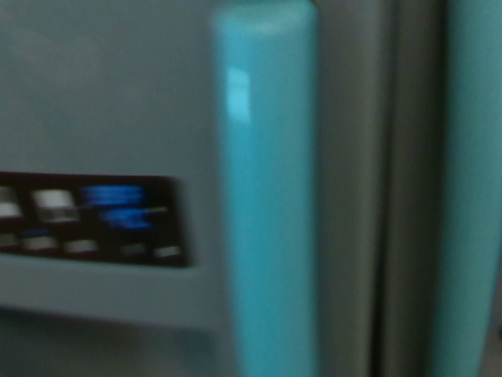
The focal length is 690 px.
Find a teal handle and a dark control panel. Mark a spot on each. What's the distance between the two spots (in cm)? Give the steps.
Teal handle: pixel (268, 272), depth ≈ 14.8 cm
Dark control panel: pixel (41, 214), depth ≈ 17.9 cm
Offset in the image plane ≈ 5.7 cm
Depth offset = 17.9 - 14.8 = 3.1 cm
Total distance = √(offset in the image plane² + depth offset²) = √(5.7² + 3.1²) = 6.5 cm
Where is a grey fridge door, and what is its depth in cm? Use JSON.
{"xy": [52, 103], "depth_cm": 15.5}
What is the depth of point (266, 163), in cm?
13.4
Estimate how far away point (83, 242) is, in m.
0.182
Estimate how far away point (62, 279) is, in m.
0.193
